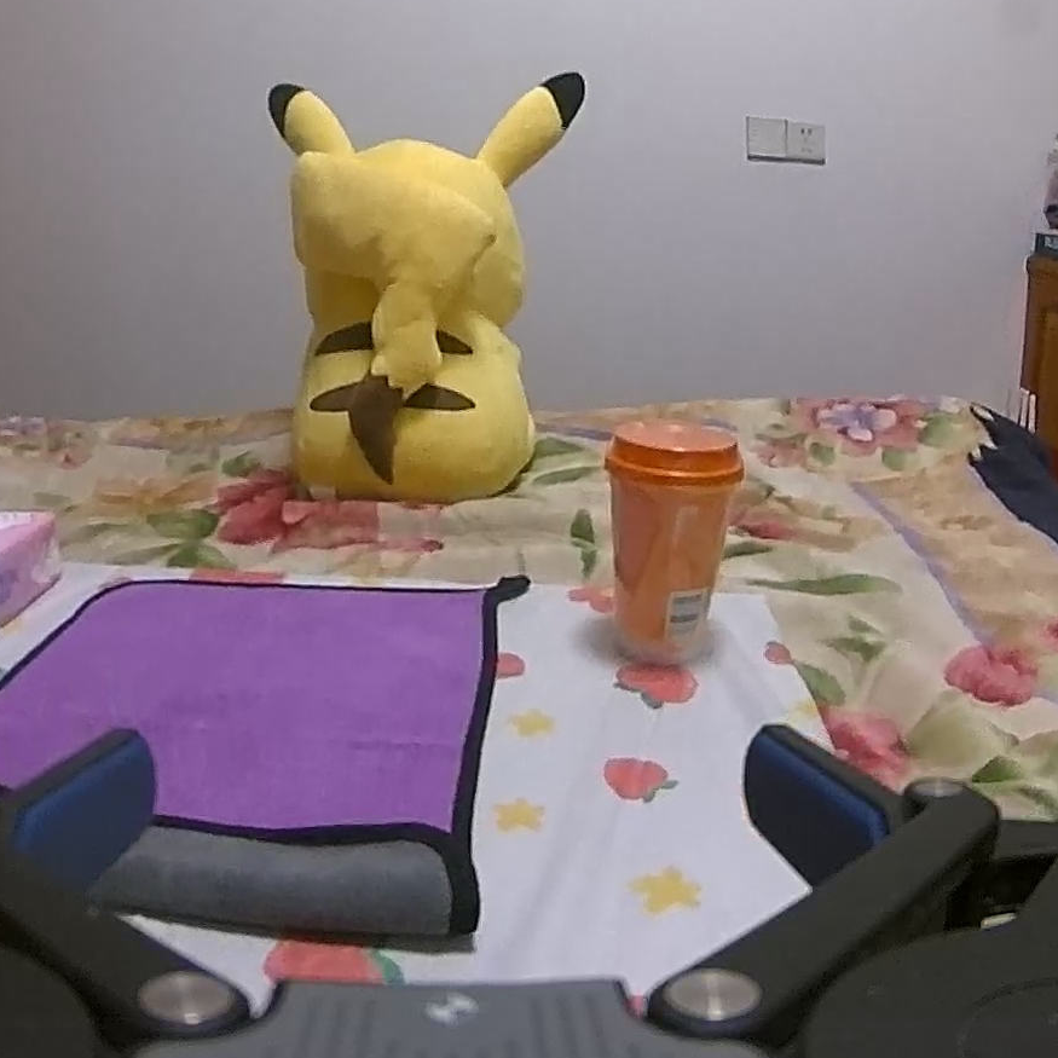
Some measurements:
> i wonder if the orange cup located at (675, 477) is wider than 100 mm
no
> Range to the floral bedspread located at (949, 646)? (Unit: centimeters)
I'd estimate 55.6 cm.
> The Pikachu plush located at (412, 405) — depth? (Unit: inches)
About 31.9 in from the camera.
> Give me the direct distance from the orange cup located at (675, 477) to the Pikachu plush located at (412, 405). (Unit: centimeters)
37.8 cm
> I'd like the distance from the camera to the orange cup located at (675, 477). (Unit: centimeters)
Looks like 47.8 cm.
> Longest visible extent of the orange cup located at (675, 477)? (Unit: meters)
Somewhere around 0.142 m.
